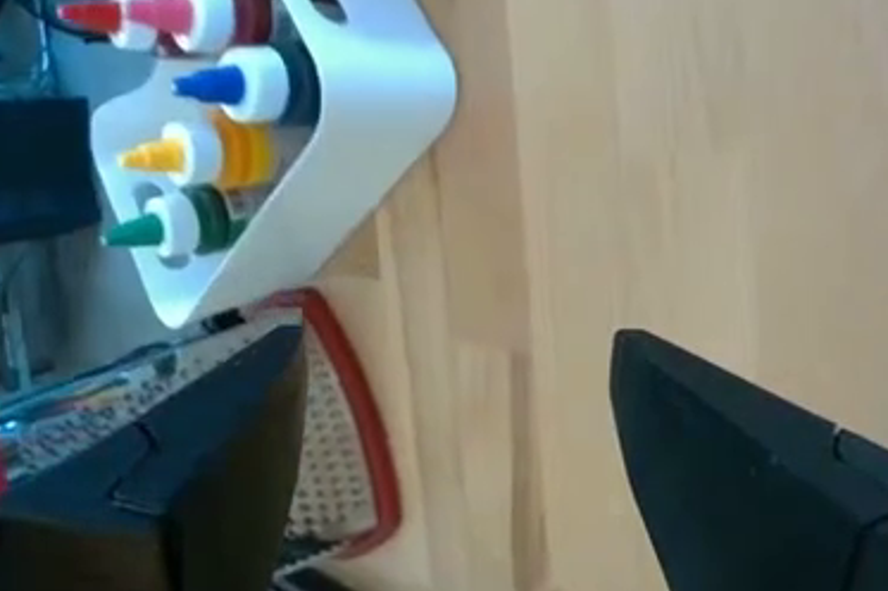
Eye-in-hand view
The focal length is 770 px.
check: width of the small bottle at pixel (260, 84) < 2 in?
yes
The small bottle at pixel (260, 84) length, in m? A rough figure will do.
Roughly 0.05 m at its longest.
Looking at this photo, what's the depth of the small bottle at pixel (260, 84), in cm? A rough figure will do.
Roughly 28 cm.
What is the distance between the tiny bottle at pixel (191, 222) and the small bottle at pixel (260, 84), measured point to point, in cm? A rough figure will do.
Estimated: 9 cm.
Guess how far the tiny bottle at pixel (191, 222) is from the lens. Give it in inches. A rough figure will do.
The camera is 14 in from the tiny bottle at pixel (191, 222).
